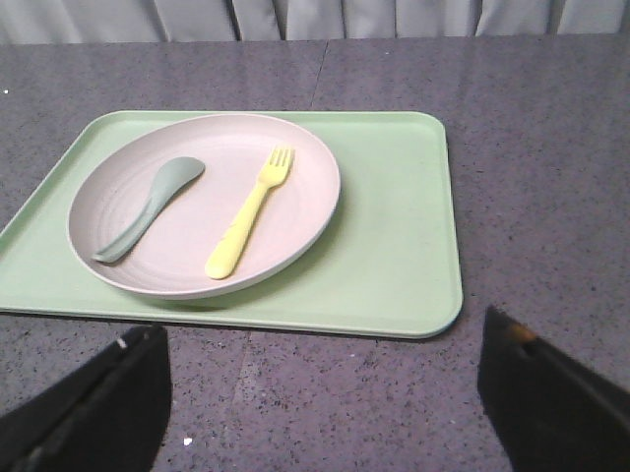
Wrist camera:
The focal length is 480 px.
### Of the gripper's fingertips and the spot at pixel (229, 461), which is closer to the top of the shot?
the gripper's fingertips

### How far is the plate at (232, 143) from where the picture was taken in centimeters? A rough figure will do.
49

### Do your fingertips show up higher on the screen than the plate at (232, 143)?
no

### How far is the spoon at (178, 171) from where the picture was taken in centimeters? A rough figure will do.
45

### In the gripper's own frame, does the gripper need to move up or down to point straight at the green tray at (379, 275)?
down

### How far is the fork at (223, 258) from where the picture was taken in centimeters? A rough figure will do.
38

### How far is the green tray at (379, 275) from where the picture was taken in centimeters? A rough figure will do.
36

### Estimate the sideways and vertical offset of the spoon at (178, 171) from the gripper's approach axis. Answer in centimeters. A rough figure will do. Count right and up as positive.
-13, -4

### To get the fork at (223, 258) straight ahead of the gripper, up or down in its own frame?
down

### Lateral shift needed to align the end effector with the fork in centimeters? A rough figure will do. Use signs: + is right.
-7

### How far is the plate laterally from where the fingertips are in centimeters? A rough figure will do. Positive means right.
-9

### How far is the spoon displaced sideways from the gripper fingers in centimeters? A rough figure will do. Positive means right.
-13

